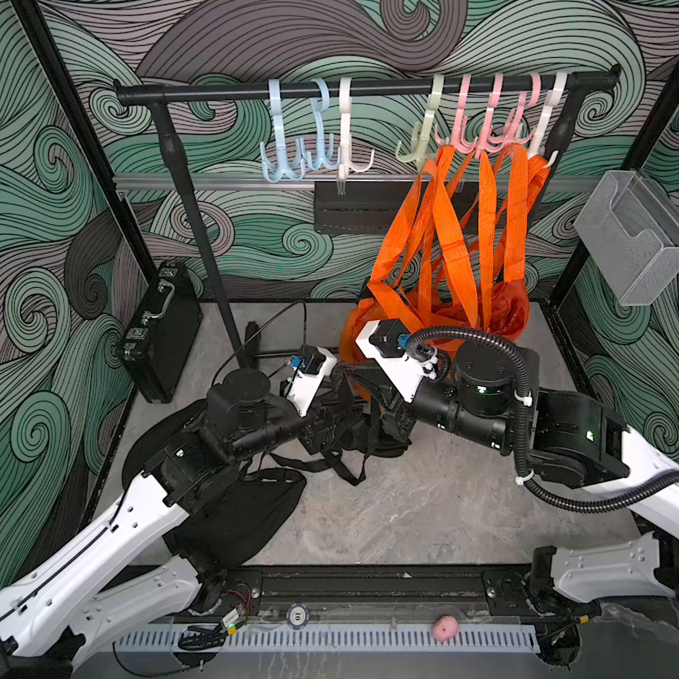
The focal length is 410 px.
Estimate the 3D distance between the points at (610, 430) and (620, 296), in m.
0.569
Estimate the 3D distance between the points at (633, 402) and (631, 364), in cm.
8.7
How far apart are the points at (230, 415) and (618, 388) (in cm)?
97.6
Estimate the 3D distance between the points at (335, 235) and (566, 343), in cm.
74.6
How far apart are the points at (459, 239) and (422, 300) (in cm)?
17.0
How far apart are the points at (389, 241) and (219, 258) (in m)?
0.640
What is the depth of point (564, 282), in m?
1.206
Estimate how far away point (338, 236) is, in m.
1.120
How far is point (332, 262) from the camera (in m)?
1.192
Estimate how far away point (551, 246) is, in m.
1.146
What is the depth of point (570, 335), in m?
1.227
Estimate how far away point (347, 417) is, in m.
0.611
